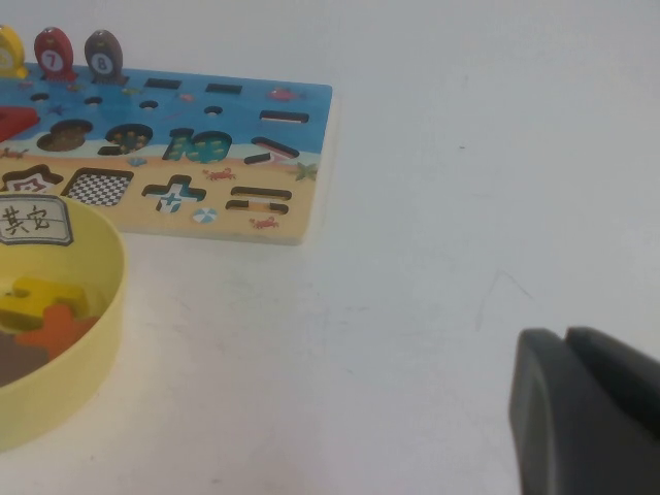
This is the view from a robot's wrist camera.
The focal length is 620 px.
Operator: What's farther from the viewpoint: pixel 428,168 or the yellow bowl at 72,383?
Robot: Pixel 428,168 is deeper.
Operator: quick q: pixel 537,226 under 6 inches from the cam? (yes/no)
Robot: no
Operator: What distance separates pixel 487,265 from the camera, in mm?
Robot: I'd say 317 millimetres.
